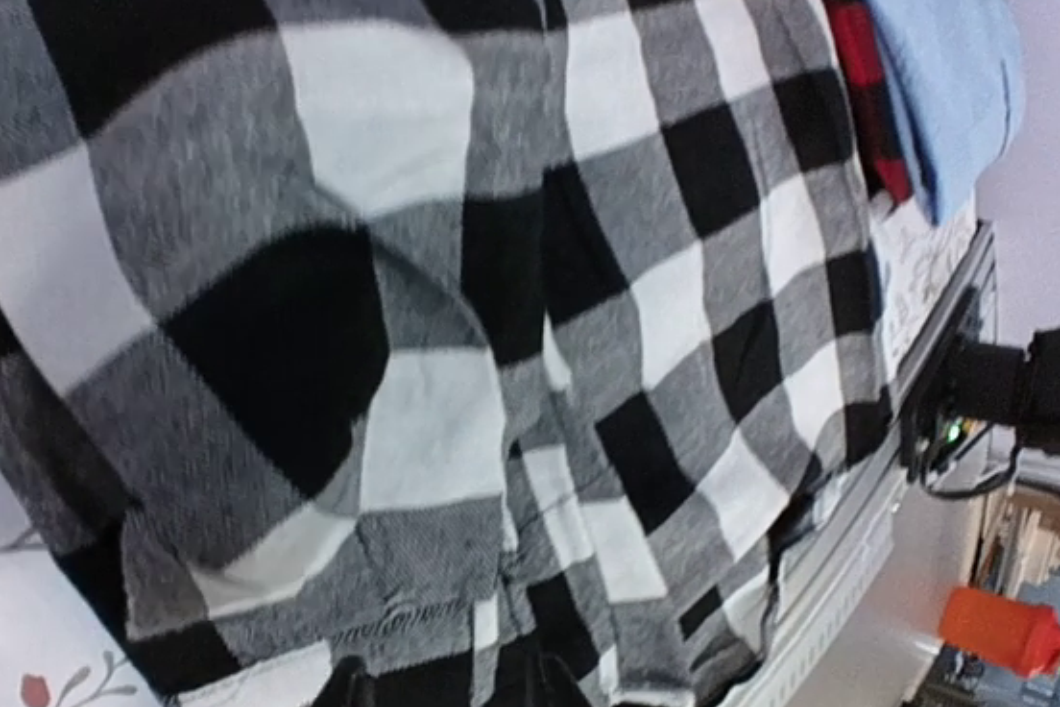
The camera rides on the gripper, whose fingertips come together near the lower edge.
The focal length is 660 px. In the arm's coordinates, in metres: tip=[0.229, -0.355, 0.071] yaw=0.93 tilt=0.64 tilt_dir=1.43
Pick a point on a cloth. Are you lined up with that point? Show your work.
Cloth: at (398, 264)
Where the gripper would land if lowered vertically: (330, 566)
Gap right in the image: about 0.014 m
Gap up in the image: about 0.063 m
Image right, in the arm's axes = (cos(yaw), sin(yaw)) = (cos(0.93), sin(0.93)) = (0.598, 0.802)
Image up, in the arm's axes = (-sin(yaw), cos(yaw)) = (-0.802, 0.598)
Move = gap right * image right + gap up * image up = 0.014 * (0.598, 0.802) + 0.063 * (-0.802, 0.598) = (-0.042, 0.049) m
Goal = tip + move = (0.229, -0.355) + (-0.042, 0.049) = (0.187, -0.306) m
Length of the move = sqrt((-0.042)^2 + 0.049^2) = 0.065 m
Lined up (within 0.02 m)? 0.065 >= 0.02, so no
